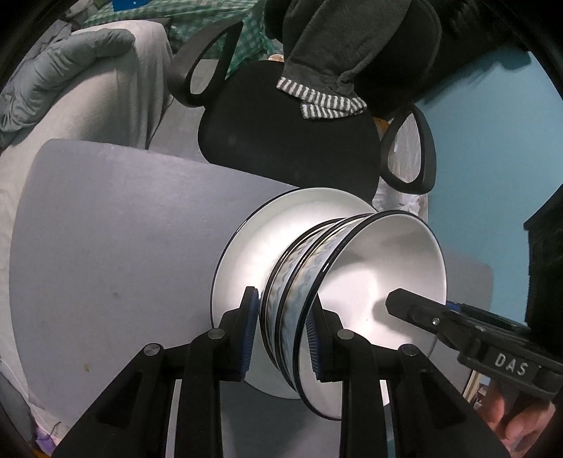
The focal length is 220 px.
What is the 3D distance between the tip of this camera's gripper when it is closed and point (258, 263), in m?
0.029

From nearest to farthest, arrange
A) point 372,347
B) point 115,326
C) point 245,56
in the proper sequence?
point 372,347, point 115,326, point 245,56

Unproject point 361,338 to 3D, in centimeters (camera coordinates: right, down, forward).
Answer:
(3.1, 3.8, 7.2)

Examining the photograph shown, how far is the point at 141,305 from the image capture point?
6.06 inches

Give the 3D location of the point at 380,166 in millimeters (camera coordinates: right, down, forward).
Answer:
(273, -193, 527)

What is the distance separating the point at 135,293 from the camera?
153 mm

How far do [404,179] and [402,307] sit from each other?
0.869m

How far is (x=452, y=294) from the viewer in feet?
0.930

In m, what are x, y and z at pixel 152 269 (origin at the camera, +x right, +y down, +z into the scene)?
(-0.109, 0.028, 0.161)

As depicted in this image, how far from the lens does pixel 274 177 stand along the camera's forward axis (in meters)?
0.448

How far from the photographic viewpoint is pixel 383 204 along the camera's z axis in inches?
27.47

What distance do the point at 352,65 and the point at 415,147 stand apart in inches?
19.64

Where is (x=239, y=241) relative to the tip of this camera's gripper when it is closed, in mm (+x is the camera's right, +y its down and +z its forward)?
(-29, -32, 18)

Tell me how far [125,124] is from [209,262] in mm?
756

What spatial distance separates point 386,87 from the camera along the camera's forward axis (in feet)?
1.510

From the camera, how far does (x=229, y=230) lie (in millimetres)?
184

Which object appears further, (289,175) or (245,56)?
(245,56)

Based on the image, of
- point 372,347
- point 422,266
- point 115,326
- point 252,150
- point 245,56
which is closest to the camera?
point 372,347

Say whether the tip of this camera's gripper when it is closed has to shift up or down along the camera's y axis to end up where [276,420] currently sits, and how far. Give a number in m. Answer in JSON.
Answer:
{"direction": "down", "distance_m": 0.170}

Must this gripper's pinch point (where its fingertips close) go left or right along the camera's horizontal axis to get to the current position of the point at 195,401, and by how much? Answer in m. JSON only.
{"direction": "left", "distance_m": 0.024}

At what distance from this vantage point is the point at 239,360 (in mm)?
69

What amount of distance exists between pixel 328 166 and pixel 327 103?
0.185 meters

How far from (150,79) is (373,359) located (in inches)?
38.52

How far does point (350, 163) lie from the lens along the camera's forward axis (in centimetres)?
49.8

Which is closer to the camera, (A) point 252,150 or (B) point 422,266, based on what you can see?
(B) point 422,266

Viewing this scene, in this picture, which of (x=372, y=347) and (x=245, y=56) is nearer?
(x=372, y=347)

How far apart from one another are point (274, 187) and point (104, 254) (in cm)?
17.2
